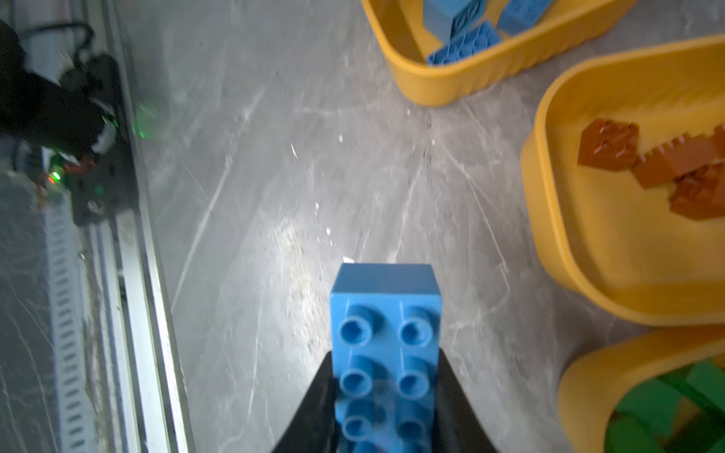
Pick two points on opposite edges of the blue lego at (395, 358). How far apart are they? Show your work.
Actual span ≈ 2.9 cm
Endpoints: (332, 358), (438, 358)
Span in pixels = 438 − 332 = 106 px
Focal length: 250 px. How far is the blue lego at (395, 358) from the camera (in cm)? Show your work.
Distance = focal length × actual span / span in pixels = 250 × 2.9 / 106 = 6.8 cm
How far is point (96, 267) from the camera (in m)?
0.275
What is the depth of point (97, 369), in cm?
25.6
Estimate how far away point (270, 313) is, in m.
0.244
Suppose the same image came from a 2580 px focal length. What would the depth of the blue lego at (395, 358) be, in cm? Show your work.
Distance = focal length × actual span / span in pixels = 2580 × 2.9 / 106 = 70.6 cm
